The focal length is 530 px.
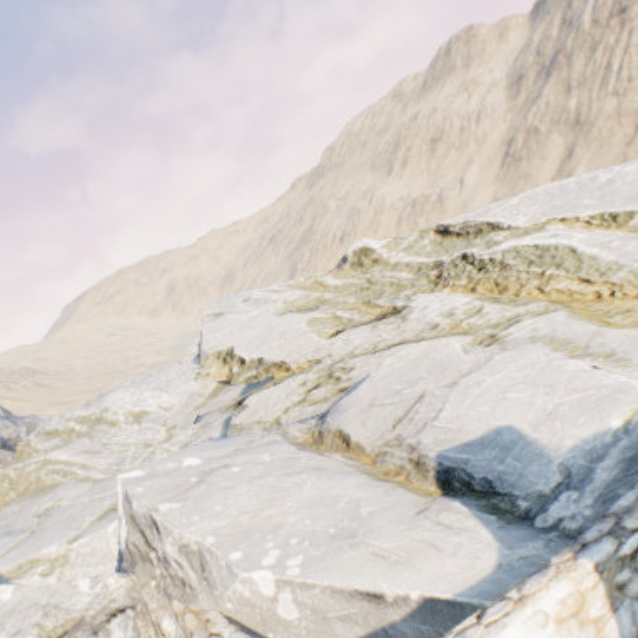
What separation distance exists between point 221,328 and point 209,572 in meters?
10.8

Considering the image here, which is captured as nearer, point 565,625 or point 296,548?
point 565,625

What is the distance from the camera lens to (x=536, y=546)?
211 inches

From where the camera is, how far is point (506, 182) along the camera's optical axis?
57.0m

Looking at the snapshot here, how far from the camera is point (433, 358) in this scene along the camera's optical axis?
26.5ft

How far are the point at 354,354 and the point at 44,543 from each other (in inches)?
282

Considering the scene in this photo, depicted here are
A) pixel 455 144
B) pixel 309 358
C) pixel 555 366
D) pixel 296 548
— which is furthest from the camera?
pixel 455 144

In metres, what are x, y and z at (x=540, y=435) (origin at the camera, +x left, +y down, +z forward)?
(-2.49, 1.35, 6.27)

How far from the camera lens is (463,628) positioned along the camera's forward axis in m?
3.86

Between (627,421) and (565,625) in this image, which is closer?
(565,625)

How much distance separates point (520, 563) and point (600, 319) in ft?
20.0

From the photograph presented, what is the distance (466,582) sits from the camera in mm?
5033

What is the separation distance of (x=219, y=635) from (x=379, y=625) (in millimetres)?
1597

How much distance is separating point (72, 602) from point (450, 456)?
5.05m

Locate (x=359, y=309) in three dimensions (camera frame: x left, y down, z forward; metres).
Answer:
(-0.93, -0.18, 13.10)

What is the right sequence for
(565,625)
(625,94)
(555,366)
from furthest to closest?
(625,94), (555,366), (565,625)

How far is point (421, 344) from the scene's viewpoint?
10.9 metres

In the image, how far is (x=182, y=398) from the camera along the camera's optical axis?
1391 cm

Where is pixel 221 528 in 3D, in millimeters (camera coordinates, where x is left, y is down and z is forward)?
(1153, 2459, 6004)

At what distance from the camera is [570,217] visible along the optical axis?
12071 mm

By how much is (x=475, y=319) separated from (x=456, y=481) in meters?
4.96

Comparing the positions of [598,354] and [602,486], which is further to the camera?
[598,354]

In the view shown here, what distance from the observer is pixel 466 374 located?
7.45m
